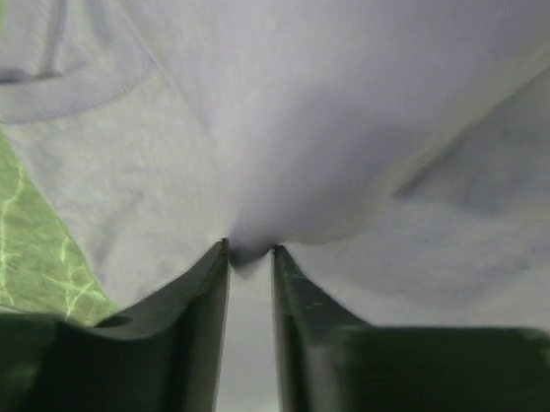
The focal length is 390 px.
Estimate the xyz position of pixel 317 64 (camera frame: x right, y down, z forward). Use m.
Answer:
(0.017, -0.056, 0.153)

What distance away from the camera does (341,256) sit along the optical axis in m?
0.21

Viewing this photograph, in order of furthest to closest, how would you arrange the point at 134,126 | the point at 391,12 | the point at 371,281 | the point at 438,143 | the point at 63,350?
1. the point at 371,281
2. the point at 134,126
3. the point at 438,143
4. the point at 391,12
5. the point at 63,350

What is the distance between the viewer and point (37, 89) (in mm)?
177

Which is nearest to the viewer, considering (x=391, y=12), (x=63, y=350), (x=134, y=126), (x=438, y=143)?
(x=63, y=350)

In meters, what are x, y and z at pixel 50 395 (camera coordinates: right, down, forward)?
(-0.026, 0.022, 0.044)

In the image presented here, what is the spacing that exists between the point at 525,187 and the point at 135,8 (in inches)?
6.97

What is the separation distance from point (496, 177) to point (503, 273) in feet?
0.19

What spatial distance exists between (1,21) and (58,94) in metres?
0.04

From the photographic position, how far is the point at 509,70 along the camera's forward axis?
140mm

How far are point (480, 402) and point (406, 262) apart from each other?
0.587 feet

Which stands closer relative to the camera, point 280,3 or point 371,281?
point 280,3

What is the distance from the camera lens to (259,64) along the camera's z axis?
0.16m

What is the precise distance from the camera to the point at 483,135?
0.15 meters

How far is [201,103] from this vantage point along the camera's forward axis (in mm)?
172

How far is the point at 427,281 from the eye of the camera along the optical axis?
8.08 inches

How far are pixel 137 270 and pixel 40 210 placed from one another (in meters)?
0.07

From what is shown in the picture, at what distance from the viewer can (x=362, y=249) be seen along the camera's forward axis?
0.659 ft

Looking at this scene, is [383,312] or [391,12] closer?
[391,12]

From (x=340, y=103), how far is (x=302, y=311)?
0.10 m

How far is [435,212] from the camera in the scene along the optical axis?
180mm

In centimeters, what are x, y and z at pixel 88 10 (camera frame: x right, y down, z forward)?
(-7.7, -8.1, 15.6)

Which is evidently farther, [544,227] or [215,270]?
[544,227]
